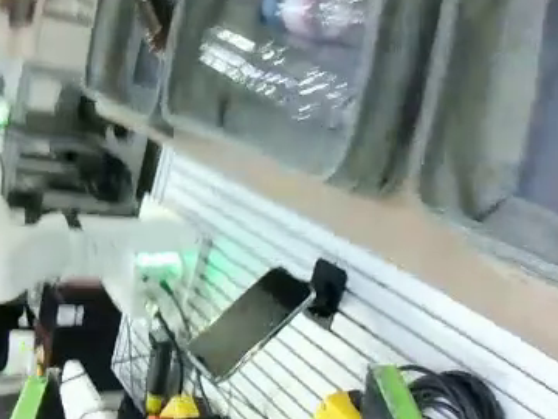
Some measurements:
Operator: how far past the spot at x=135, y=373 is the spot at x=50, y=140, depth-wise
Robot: The depth gap between the spot at x=135, y=373 and the farther spot at x=50, y=140 is 116.7 centimetres.
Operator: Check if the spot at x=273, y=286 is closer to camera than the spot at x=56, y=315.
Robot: yes
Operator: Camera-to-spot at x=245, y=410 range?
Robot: The distance between the lens and the spot at x=245, y=410 is 82.1 centimetres.
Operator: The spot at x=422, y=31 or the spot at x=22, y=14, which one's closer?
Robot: Of the spot at x=22, y=14 and the spot at x=422, y=31, nearest the camera position is the spot at x=422, y=31.
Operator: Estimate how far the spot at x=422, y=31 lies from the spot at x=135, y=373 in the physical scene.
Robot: From the spot at x=135, y=373 to the spot at x=422, y=31 it is 87.6 centimetres.
